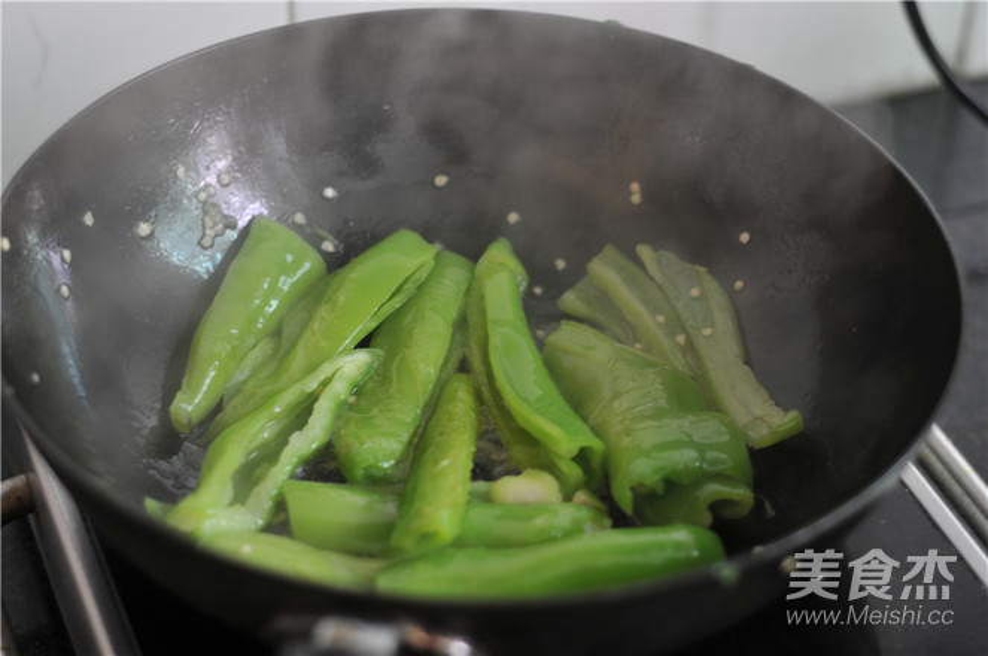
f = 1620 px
Q: Tell me how wide the pale green pepper seen at 404,373 is. Measure in millimetres.
A: 29 millimeters
Q: Whats the length of the long green pepper seen at 553,564
Measure in millimetres.
A: 111 millimeters
Q: So how far away from us is the long green pepper seen at 553,564 in this picture (millimetres)?
A: 510 millimeters
